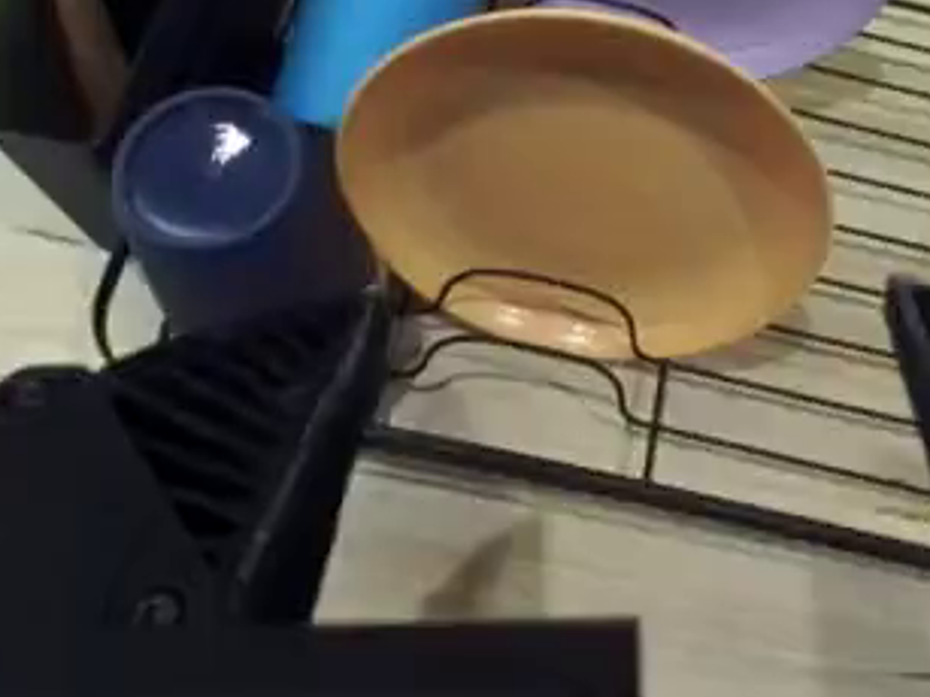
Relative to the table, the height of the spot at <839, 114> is 0 mm.
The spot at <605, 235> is 63 mm above the table.
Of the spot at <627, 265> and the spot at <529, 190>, the spot at <529, 190> is higher.
